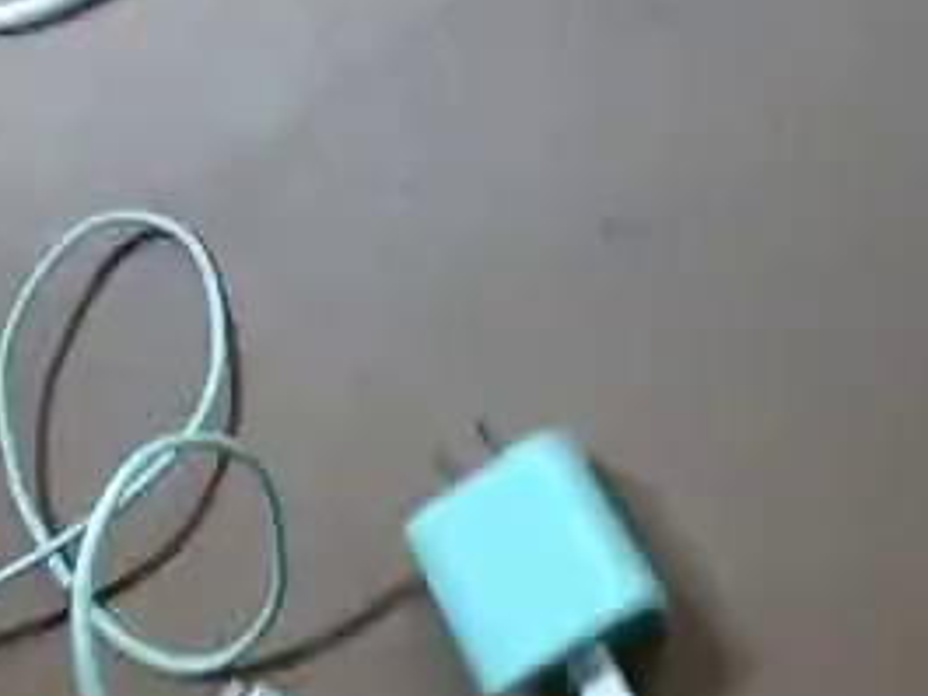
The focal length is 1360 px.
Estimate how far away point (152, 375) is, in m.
0.37
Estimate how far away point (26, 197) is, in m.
0.40
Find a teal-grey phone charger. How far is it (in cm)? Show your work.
Pixel: (534, 561)
Edges: (480, 470), (580, 654)
Size in the image = √((580 − 480)² + (654 − 470)²) = 209 px
True size ≈ 4.4 cm
Depth = focal length × true size / size in the image = 1360 × 4.4 / 209 = 28.6 cm
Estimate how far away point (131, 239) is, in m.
0.38
